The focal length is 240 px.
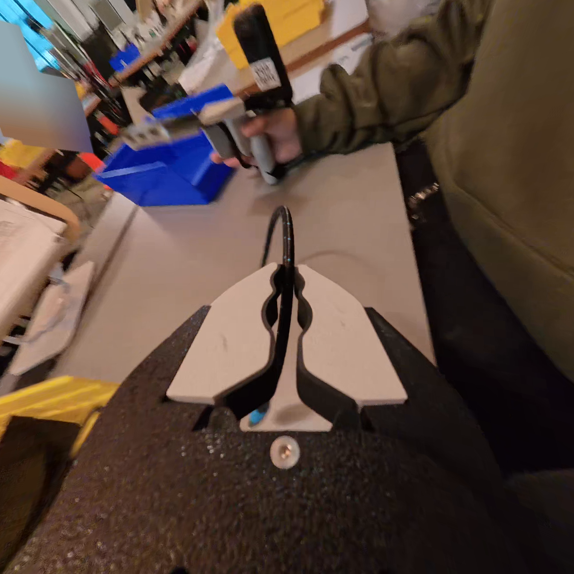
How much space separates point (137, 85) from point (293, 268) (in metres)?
3.913

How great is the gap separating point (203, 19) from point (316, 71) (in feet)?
14.088

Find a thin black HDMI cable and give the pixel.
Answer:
(285, 236)

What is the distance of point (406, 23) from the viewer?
767 millimetres

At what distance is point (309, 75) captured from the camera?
0.549m

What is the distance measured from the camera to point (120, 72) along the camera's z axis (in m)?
2.601

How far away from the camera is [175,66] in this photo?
4776mm

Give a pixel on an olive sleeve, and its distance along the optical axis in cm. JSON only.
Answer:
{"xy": [404, 77], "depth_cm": 29.7}

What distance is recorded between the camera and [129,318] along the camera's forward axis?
39.8cm

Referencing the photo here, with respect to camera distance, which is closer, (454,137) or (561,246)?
(561,246)

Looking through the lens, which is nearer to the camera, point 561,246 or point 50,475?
point 561,246

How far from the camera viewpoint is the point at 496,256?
0.183 meters

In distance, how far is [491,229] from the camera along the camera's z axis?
182 mm

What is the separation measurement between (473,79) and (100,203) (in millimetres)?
3876

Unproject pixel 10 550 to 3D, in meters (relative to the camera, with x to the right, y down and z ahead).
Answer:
(-0.282, 0.268, 0.245)

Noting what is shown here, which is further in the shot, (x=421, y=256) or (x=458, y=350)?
(x=421, y=256)

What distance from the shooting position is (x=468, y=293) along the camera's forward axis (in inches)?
8.90

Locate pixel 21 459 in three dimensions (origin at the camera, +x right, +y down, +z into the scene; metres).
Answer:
(-0.294, 0.191, 0.266)

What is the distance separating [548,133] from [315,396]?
8.35 inches
